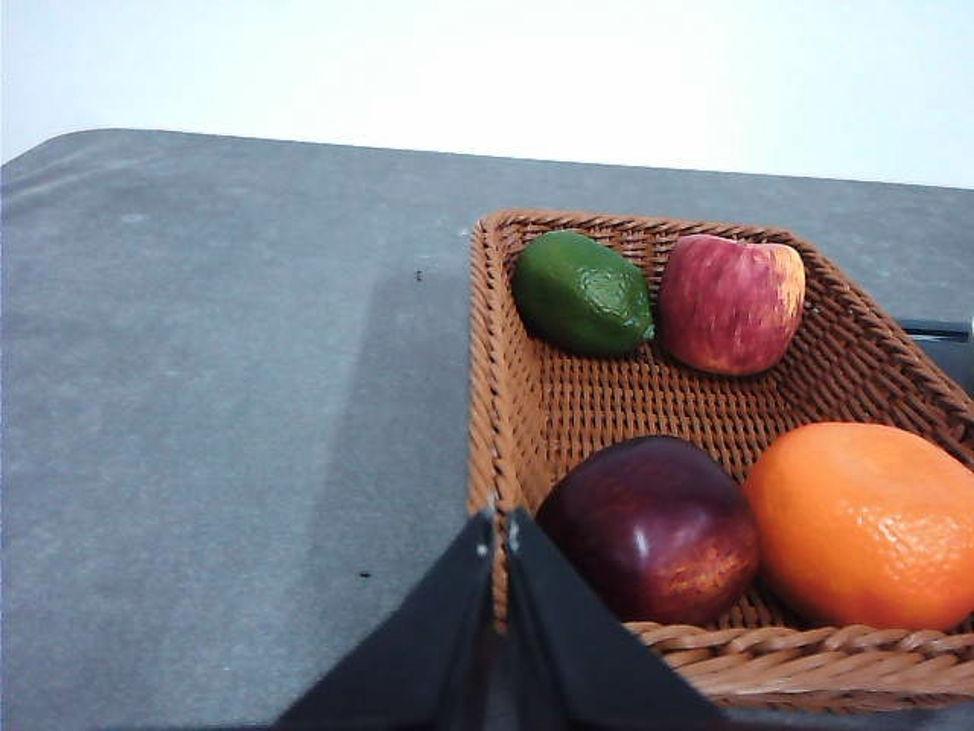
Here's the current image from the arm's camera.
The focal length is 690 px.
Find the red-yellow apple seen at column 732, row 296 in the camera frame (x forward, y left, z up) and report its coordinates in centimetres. (32.8, -10.7, 3.2)
